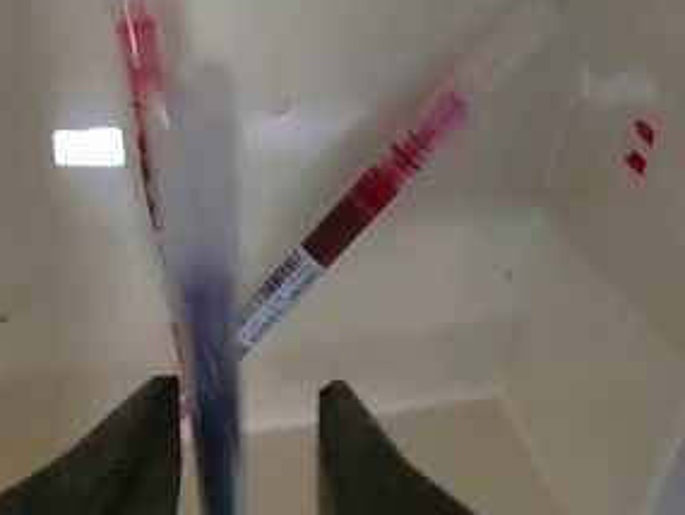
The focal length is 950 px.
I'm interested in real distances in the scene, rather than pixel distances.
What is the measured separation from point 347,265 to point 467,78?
60 millimetres

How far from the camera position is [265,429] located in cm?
28.8

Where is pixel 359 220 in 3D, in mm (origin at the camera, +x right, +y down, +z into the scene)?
(4, -9, 243)

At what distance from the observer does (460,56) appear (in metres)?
0.232

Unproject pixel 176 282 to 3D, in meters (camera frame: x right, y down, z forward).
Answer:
(-0.044, 0.007, 0.245)

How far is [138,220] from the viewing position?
0.767 feet

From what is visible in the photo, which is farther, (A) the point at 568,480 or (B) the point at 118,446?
(A) the point at 568,480

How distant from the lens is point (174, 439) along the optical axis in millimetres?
133

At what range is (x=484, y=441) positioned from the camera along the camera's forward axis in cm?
29.3

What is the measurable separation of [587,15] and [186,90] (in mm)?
99

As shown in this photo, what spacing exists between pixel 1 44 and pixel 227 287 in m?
0.087

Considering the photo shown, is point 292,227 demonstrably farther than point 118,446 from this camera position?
Yes

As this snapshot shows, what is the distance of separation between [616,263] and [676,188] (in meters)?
0.031

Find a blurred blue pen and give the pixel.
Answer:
(207, 359)

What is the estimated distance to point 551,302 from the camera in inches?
10.71

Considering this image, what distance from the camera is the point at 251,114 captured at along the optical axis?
0.740ft

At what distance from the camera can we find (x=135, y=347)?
25.7 centimetres

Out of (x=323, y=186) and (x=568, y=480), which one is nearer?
(x=323, y=186)
